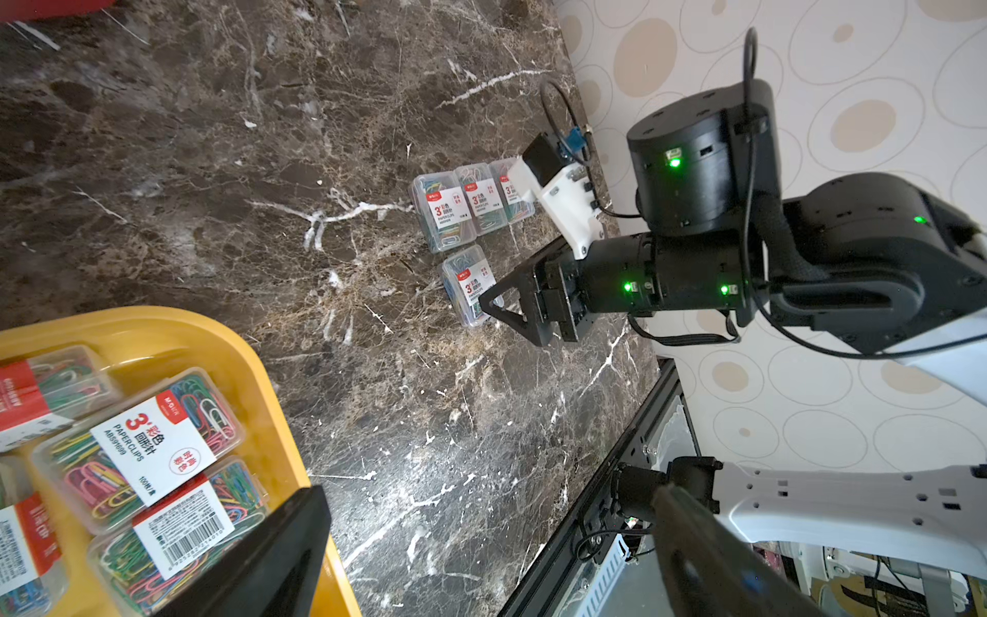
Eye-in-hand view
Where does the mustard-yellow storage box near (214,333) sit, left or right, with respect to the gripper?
Left.
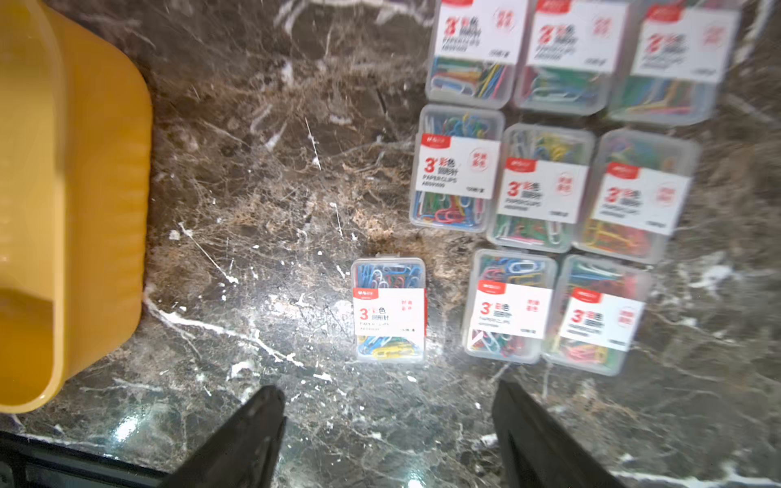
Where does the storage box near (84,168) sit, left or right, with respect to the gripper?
Left.
